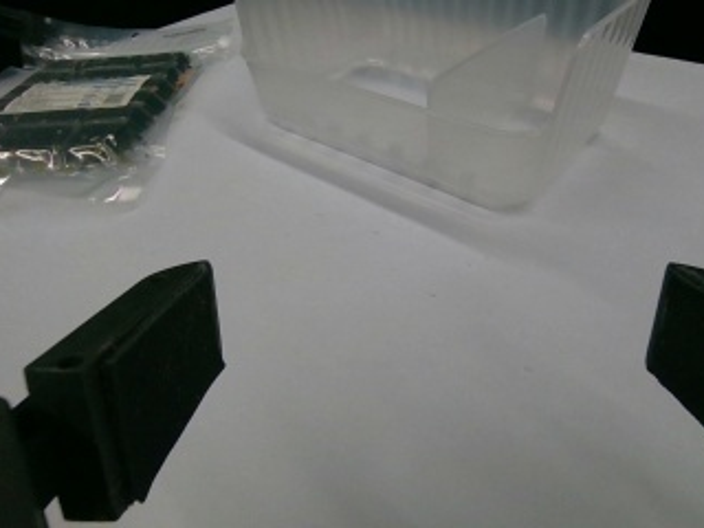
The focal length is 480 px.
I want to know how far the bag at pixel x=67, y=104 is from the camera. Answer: 376 mm
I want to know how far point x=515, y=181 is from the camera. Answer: 237 mm
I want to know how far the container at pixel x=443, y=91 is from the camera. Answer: 252 mm
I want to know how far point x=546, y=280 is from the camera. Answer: 216 mm
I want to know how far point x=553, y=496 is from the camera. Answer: 149 mm
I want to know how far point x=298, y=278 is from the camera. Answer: 236 mm
